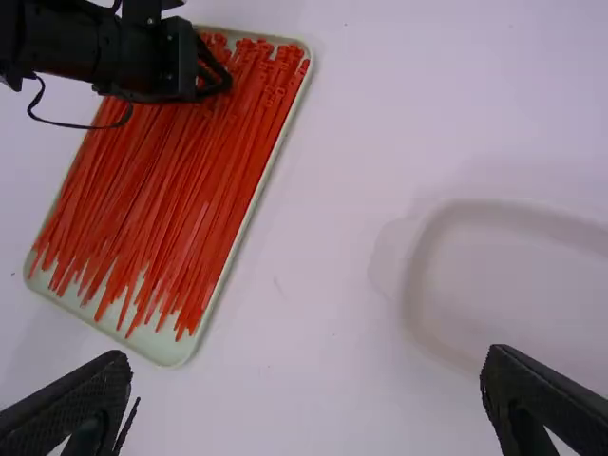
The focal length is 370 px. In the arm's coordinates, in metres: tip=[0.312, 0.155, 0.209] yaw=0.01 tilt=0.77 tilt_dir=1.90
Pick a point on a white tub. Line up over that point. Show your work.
White tub: at (503, 276)
Where the gripper would land: (390, 344)
Gap right in the picture ~ 0.096 m
Gap up in the picture ~ 0.054 m
Picture right, in the arm's axes = (cos(yaw), sin(yaw)) = (cos(0.01), sin(0.01)) = (1.000, 0.010)
Picture up, in the arm's axes = (-sin(yaw), cos(yaw)) = (-0.010, 1.000)
Move = gap right * picture right + gap up * picture up = 0.096 * (1.000, 0.010) + 0.054 * (-0.010, 1.000) = (0.095, 0.055) m
New position = tip + move = (0.312, 0.155) + (0.095, 0.055) = (0.407, 0.210) m
Length of the move = sqrt(0.095**2 + 0.055**2) = 0.110 m
Lined up already (within 0.02 m)? 0.110 >= 0.02, so no
